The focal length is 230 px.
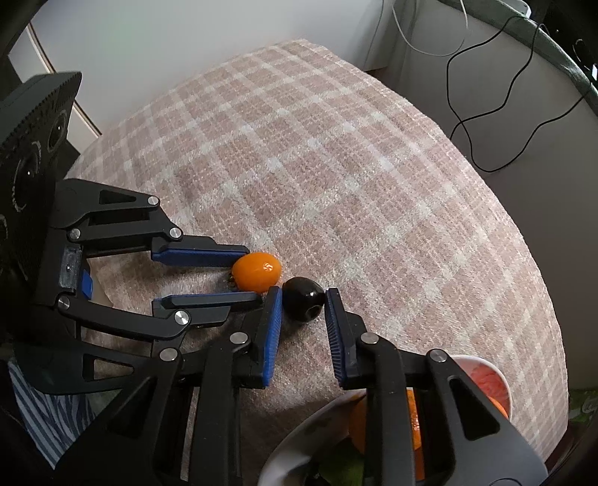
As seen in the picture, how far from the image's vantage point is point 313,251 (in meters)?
0.15

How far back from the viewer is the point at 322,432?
0.09m

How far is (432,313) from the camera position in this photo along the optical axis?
133 millimetres

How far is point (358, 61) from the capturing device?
392 millimetres

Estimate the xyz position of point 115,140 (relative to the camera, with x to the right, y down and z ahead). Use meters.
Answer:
(-0.224, -0.116, 0.192)

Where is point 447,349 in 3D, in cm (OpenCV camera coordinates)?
(10.3, 8.0, 12.4)

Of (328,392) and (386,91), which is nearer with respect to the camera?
(328,392)

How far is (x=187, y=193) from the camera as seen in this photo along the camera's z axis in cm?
16.3

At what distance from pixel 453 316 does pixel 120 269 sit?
25.5cm

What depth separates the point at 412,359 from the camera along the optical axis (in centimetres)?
6.9

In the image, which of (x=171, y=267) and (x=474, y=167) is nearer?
(x=171, y=267)

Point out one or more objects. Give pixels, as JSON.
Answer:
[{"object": "white bowl", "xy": [299, 445]}]

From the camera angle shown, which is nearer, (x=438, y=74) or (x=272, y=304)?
(x=272, y=304)

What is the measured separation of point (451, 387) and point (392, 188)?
145 millimetres

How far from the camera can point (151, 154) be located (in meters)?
0.18

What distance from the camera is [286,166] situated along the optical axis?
6.77 inches

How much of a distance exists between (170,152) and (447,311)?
0.26 metres

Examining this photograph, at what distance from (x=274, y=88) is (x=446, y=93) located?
0.38m
